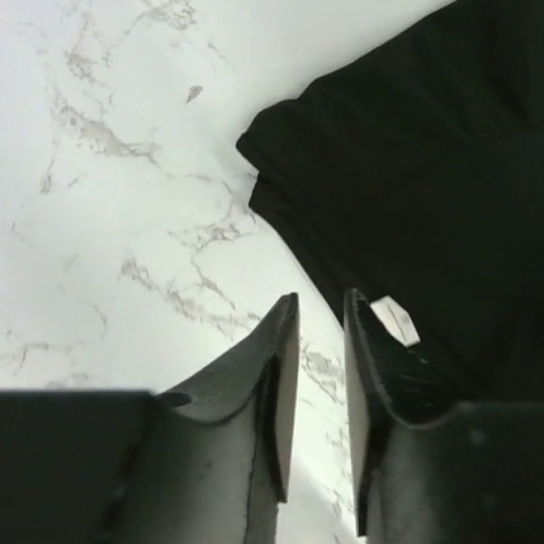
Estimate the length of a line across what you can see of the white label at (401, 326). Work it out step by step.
Real size ≈ 3.1 cm
Endpoints: (381, 299), (414, 343)
Size in pixels = √((414 - 381)² + (343 - 299)²) = 55 px
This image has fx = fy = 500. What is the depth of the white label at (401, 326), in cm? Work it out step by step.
Depth = focal length · real size / size in pixels = 500 · 3.1 / 55 = 28.2 cm
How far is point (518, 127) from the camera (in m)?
0.25
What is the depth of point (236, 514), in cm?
6.8
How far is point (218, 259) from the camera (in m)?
0.29
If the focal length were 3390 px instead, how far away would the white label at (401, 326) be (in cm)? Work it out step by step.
Depth = focal length · real size / size in pixels = 3390 · 3.1 / 55 = 191.1 cm
